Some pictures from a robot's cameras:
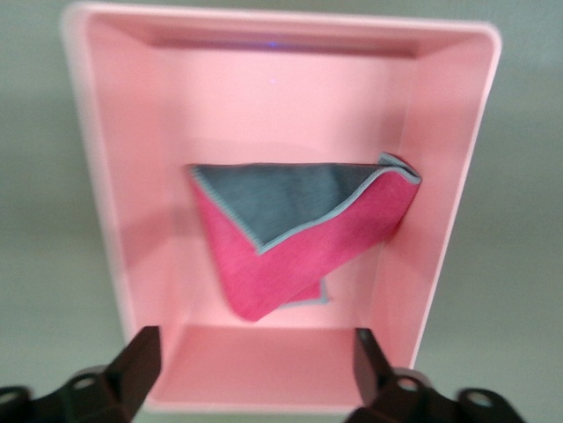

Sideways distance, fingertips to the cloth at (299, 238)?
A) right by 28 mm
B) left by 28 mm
A)
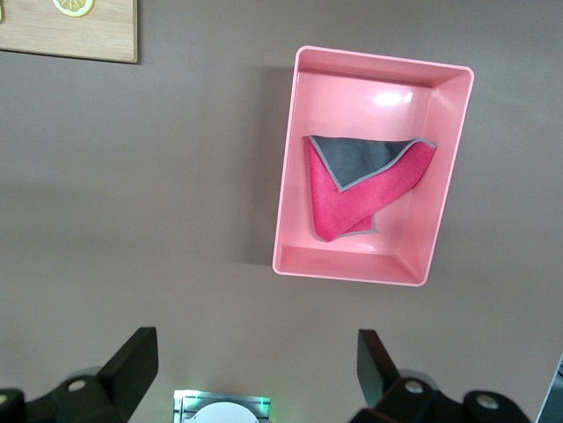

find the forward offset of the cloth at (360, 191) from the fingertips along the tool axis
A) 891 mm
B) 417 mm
B)
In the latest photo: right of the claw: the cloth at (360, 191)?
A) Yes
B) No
A)
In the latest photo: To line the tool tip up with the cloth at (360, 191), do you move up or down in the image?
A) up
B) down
A)
